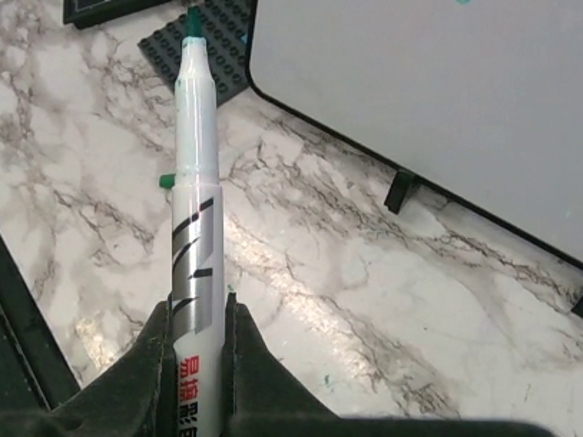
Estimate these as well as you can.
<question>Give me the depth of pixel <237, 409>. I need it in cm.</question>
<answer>About 8.0 cm.</answer>
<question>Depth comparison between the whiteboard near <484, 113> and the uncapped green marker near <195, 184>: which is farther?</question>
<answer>The whiteboard.</answer>
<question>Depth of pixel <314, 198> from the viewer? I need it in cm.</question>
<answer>About 47.7 cm.</answer>
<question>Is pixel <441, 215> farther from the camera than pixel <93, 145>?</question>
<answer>No.</answer>
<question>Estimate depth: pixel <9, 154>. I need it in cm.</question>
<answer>About 56.0 cm.</answer>
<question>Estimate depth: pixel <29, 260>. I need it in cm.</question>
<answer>About 49.4 cm.</answer>
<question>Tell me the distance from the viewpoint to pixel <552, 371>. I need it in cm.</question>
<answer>About 38.5 cm.</answer>
